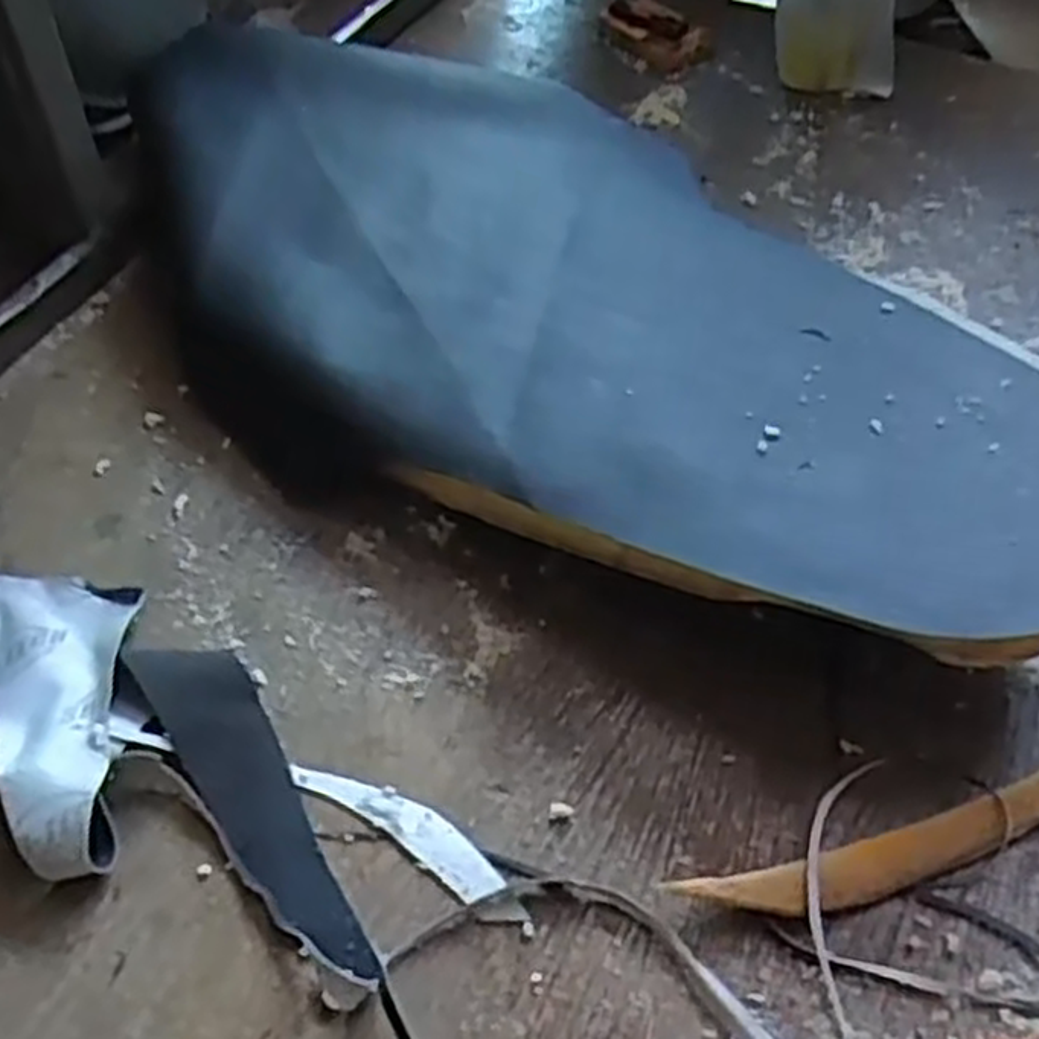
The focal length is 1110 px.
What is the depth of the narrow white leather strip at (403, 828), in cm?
53.8
